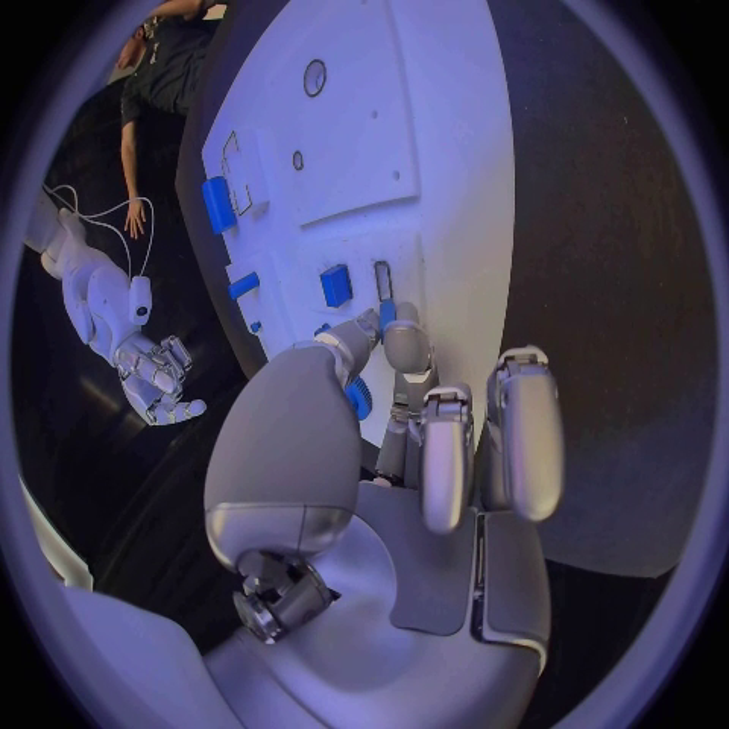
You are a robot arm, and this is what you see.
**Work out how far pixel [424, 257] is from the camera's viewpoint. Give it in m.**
0.124

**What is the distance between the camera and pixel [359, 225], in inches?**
5.3

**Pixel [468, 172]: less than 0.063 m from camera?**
Nope.

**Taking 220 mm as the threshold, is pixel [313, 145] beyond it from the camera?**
Nope.

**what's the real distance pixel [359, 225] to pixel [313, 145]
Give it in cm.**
6.1

